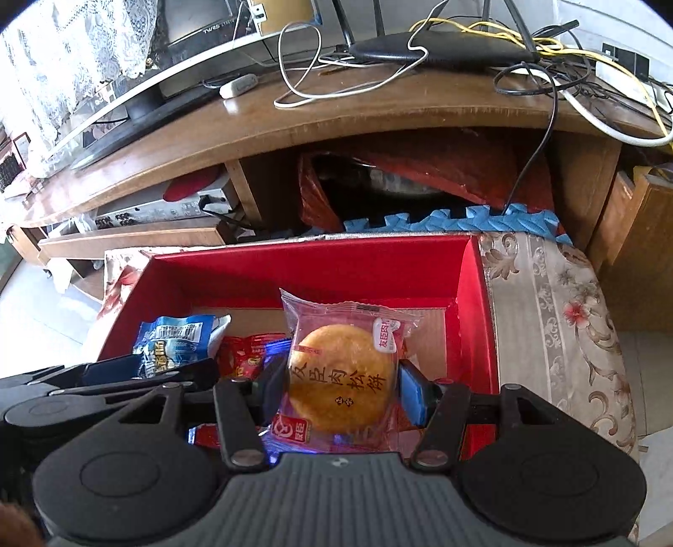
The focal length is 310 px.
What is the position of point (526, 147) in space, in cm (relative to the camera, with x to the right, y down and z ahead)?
(26.5, -20.6, 35.3)

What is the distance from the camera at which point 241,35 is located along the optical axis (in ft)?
1.049

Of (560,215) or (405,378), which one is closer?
(405,378)

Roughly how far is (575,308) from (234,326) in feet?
0.988

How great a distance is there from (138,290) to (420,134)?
0.336m

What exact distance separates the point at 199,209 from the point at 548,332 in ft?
1.248

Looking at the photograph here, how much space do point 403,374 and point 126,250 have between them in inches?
16.77

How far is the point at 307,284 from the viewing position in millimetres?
249

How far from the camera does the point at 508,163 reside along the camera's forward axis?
32.8cm

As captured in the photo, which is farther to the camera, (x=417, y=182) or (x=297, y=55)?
(x=297, y=55)

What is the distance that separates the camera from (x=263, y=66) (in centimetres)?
50.7

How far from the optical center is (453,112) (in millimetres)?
203

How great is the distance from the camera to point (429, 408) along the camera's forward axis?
0.301 feet

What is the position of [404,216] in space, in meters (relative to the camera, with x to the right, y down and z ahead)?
(0.071, -0.083, 0.332)

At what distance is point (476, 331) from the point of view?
17.1cm

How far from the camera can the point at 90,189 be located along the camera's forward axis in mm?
324

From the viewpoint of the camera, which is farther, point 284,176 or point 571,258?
point 284,176
